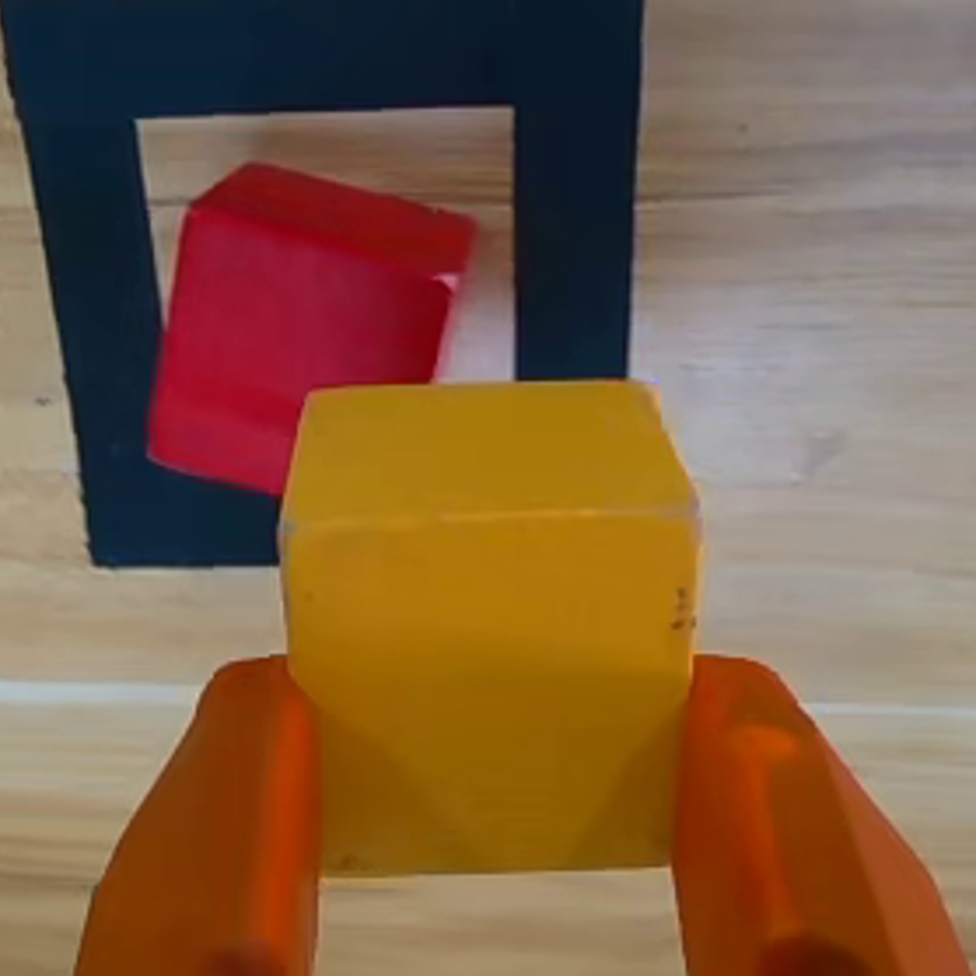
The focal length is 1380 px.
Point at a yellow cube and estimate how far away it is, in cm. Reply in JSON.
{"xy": [488, 540], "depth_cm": 12.6}
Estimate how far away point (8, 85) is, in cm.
22.5
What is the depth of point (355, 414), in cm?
14.6
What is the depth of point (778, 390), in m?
0.236
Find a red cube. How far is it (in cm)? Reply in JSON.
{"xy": [316, 285], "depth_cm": 19.3}
